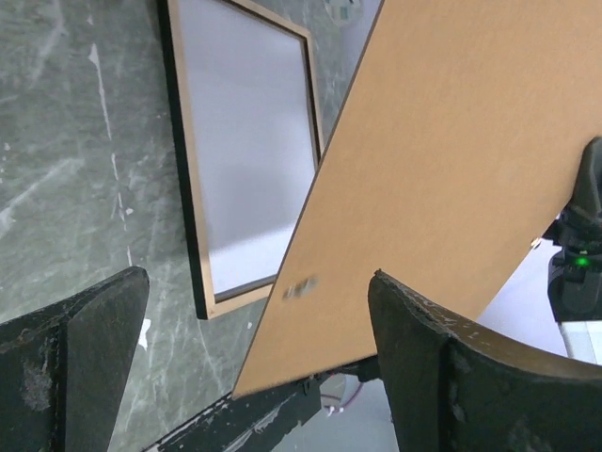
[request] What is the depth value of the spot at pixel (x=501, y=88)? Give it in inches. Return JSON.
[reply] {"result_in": 9.1}
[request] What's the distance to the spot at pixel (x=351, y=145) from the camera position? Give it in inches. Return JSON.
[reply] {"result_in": 7.7}
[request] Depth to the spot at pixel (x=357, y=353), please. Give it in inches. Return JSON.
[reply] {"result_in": 13.8}
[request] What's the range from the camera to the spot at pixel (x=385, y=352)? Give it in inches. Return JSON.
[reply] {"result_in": 5.0}
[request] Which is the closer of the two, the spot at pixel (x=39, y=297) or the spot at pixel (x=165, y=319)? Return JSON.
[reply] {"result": "spot at pixel (x=39, y=297)"}
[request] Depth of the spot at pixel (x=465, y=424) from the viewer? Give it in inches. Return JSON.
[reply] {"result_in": 3.0}
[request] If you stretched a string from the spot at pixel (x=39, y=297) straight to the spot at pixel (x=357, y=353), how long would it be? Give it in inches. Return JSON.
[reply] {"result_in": 11.2}
